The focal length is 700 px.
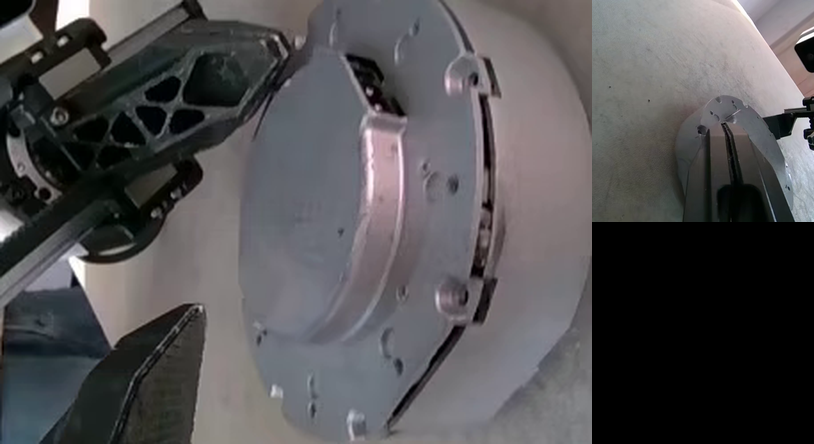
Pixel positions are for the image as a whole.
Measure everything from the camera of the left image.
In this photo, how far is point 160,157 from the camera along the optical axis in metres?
0.185

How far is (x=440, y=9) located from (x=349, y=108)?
2.1 cm

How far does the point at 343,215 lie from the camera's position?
11.4 centimetres

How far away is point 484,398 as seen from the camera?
0.363ft

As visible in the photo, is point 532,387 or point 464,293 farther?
point 532,387

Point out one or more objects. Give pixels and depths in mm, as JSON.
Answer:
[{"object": "grey metallic round lid", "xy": [352, 219], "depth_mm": 111}, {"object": "motor housing", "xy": [541, 176], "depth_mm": 97}]

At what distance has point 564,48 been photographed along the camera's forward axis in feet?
0.412

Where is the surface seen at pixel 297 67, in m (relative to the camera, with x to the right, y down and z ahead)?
(0.001, -0.035, 0.158)

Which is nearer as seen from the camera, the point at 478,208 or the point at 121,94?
the point at 478,208

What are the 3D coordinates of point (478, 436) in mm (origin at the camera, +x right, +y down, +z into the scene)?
(38, 44, 143)

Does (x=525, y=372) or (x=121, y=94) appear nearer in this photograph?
(x=525, y=372)

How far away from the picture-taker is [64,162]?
0.196 m

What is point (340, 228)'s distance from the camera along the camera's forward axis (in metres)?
0.118

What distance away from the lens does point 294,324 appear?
0.128 metres

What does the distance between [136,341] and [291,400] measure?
4.8 cm

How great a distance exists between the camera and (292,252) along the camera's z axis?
0.437ft
